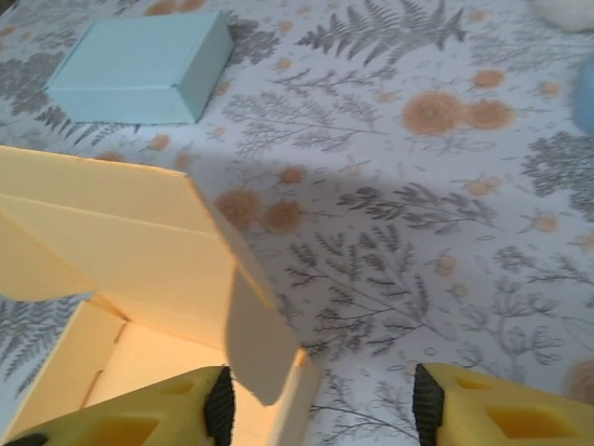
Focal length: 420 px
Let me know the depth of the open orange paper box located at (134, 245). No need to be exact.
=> 172 millimetres
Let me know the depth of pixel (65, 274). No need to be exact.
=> 237 millimetres
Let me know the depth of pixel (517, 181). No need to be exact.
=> 278 millimetres
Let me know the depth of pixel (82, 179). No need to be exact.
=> 138 millimetres
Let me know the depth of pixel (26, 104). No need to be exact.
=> 479 millimetres
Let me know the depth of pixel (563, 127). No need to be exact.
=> 289 millimetres
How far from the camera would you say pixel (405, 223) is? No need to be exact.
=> 285 millimetres
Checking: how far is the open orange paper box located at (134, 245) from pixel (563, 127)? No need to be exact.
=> 291 millimetres
